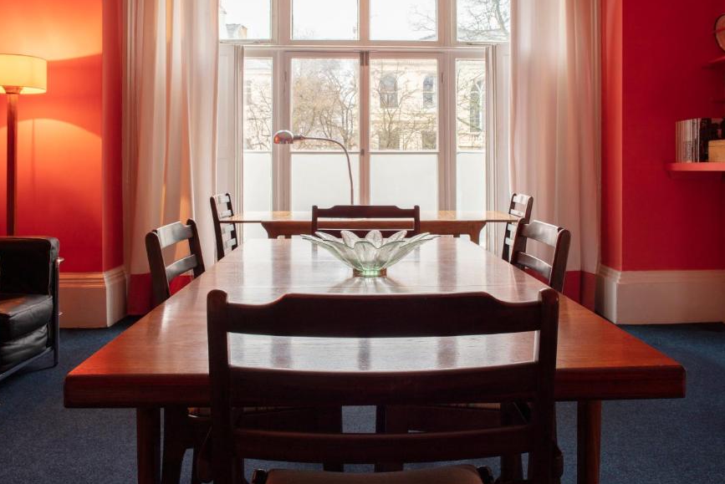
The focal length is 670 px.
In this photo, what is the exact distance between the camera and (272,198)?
209 inches

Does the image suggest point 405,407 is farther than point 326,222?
No

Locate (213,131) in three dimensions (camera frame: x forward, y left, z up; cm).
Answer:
(499, 110, 82)

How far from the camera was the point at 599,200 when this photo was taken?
494 centimetres

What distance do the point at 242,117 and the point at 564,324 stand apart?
426 cm

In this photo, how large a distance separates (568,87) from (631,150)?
69 cm

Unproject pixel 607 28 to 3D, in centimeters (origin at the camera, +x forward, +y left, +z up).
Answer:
(476, -176, 153)

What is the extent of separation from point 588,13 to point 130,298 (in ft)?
12.8

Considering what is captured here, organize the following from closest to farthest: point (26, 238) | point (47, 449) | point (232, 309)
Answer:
point (232, 309) → point (47, 449) → point (26, 238)

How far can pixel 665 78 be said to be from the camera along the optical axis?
4515 mm

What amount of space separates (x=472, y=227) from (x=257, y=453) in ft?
10.9

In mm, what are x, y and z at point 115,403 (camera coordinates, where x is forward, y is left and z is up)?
(1041, 375, -245)

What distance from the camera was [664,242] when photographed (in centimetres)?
462

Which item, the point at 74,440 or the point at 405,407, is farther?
the point at 74,440

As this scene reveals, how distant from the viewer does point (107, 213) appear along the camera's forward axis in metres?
4.68

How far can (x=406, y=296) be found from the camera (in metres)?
0.90

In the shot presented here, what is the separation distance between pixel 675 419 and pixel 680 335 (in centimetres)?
162

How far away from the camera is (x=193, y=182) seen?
497cm

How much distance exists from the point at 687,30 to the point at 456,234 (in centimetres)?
214

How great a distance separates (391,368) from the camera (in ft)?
3.60

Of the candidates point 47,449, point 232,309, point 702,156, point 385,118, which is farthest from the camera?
point 385,118

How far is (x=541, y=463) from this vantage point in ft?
3.09

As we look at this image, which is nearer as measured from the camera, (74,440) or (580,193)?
(74,440)
